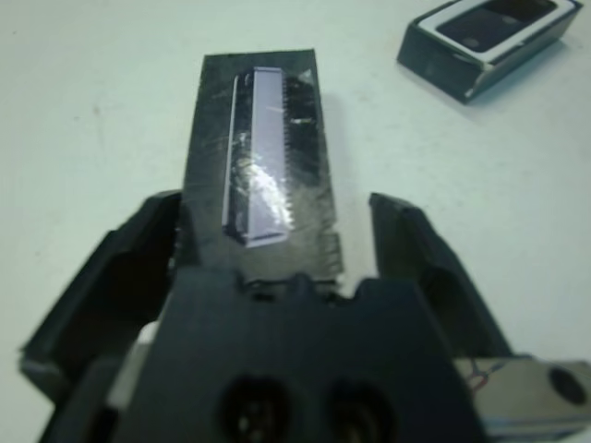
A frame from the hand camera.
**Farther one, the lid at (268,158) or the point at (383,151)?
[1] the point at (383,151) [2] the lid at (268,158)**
[1]

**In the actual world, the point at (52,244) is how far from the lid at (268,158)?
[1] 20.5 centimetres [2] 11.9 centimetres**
[2]

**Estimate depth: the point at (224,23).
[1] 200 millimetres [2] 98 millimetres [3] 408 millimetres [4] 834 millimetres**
[1]

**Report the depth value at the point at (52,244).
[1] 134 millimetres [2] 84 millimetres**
[1]

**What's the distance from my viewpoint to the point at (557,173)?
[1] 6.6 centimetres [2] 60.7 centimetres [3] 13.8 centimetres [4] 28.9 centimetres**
[3]

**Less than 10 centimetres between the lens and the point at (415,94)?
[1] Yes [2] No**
[2]

